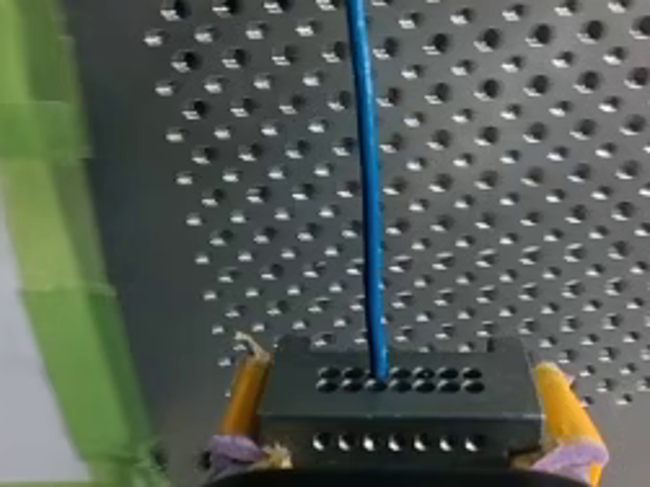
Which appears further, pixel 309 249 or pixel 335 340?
pixel 335 340

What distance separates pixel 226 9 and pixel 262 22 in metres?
0.01

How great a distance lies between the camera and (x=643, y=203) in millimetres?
333

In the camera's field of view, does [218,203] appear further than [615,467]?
No

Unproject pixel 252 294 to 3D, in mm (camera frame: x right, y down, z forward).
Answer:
(-34, 24, 375)

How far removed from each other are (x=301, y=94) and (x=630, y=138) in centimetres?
13.8

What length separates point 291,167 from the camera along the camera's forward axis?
0.34 meters

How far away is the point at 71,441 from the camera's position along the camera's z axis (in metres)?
0.43

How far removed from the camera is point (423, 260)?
356mm

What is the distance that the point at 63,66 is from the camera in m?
0.33

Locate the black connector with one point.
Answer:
(402,415)

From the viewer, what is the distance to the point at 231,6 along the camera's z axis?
0.31 metres

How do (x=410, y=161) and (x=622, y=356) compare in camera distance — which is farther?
(x=622, y=356)

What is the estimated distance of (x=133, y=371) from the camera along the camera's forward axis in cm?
40.2

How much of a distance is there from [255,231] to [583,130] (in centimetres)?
15.0

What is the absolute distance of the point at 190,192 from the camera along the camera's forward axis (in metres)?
0.35

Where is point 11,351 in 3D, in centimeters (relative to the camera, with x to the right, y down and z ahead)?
(-15.5, 5.4, 40.2)

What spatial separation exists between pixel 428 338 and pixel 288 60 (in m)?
0.15
